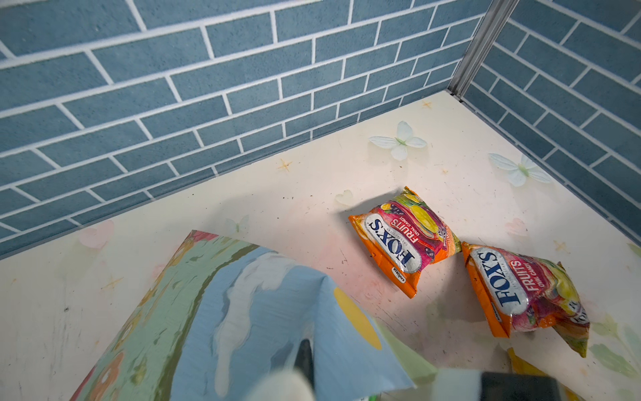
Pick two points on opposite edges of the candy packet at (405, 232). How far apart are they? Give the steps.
Physical size: about 12.3 cm
Edges: (375, 262), (430, 209)
Size in pixels = sqrt((430 - 375)^2 + (262 - 209)^2) = 76 px
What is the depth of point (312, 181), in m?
0.431
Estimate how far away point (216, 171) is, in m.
0.457
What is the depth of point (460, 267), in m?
0.355
